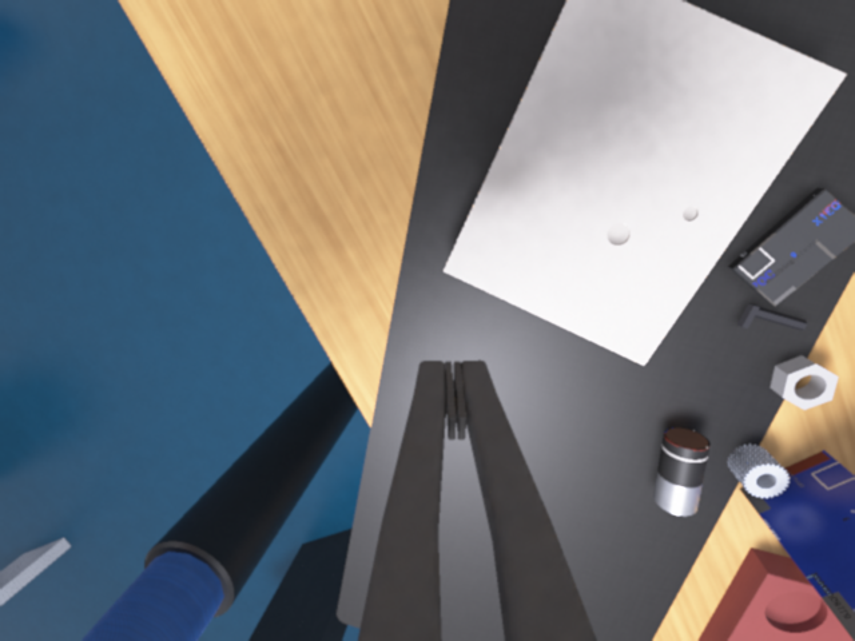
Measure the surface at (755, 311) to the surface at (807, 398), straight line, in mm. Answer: 62
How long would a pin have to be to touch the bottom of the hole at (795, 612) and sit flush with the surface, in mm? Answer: 7
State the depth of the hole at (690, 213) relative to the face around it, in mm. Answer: 4
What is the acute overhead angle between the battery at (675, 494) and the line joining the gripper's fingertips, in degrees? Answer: 89
